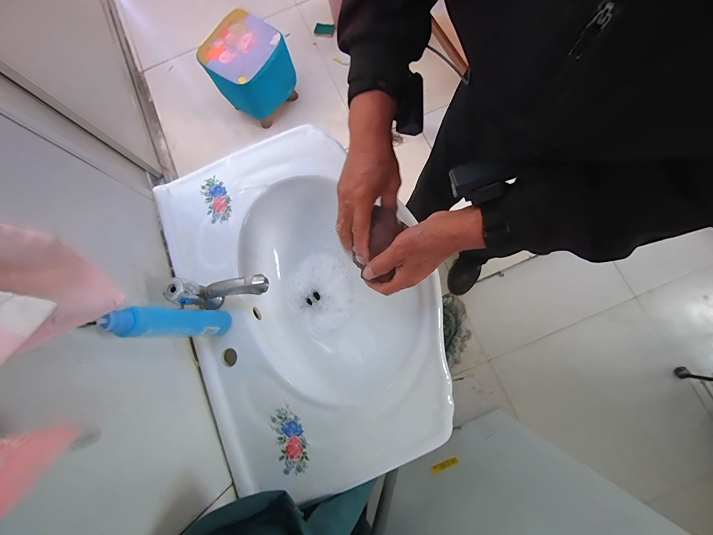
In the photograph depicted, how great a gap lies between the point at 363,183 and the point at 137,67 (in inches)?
66.09

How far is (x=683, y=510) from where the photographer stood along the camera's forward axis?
894 millimetres

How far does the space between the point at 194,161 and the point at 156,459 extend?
1356 mm

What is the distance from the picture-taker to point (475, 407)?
1.12 m

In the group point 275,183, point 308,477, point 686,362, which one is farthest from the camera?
point 686,362

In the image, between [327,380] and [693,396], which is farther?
[693,396]

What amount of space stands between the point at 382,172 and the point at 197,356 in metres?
0.40

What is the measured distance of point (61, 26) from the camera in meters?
1.23

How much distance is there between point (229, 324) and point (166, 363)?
10.0 cm

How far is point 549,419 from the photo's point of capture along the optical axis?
1067 millimetres

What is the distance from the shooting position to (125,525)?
0.30 m

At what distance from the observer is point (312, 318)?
0.62m

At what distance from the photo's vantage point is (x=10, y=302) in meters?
0.18

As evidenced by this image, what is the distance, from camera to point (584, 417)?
105.3 cm

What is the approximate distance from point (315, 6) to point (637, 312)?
1841 mm

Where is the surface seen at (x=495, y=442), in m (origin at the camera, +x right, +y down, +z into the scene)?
(0.459, 0.580, 1.040)

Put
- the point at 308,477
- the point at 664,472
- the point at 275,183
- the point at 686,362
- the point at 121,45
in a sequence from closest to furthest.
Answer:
the point at 308,477, the point at 275,183, the point at 664,472, the point at 686,362, the point at 121,45

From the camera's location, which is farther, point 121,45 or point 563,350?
point 121,45

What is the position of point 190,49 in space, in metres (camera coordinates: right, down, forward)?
(-0.783, -1.027, 1.486)

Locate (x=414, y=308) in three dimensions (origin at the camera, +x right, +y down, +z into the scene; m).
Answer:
(0.095, 0.067, 0.517)

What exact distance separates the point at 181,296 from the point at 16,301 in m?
0.28

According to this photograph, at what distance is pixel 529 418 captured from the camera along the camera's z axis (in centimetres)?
108.0

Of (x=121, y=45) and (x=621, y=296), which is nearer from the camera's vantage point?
(x=621, y=296)
